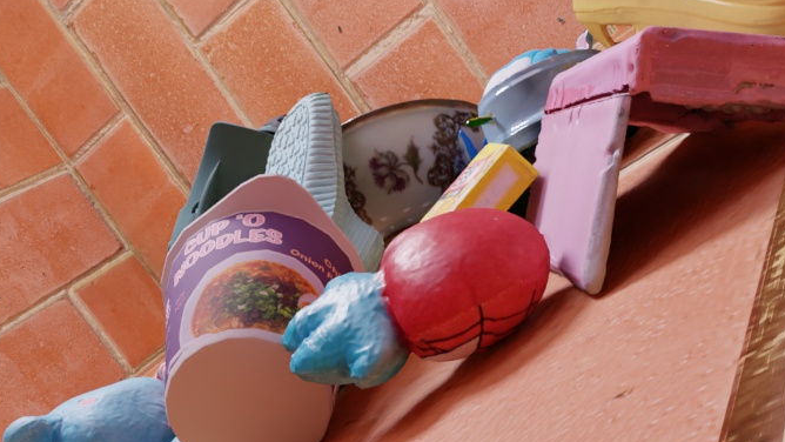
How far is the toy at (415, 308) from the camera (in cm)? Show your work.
Edge pixels: (290, 367), (544, 238)
True size: about 13.0 cm
Size in the image = sqrt((544 - 290)^2 + (367 - 238)^2) = 285 px
Focal length: about 1080 px
Distance from the camera = focal length * true size / size in the image = 1080 * 13.0 / 285 = 49.3 cm
